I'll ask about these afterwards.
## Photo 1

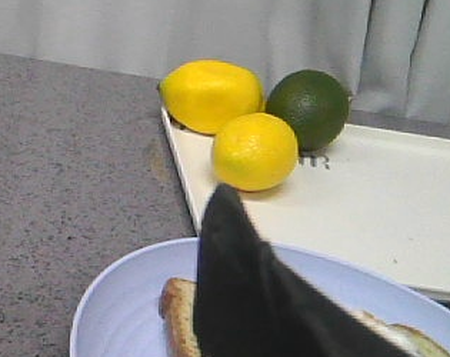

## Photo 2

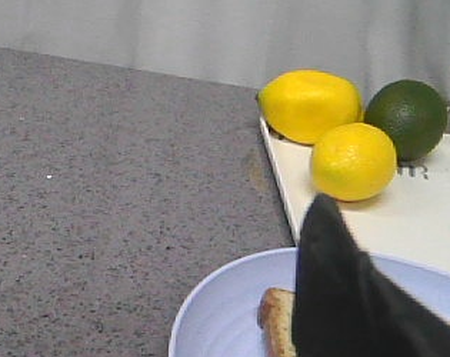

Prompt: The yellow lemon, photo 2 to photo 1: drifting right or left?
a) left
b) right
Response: a

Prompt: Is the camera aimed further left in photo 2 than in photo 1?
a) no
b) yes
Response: b

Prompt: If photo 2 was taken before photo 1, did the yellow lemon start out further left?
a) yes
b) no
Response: b

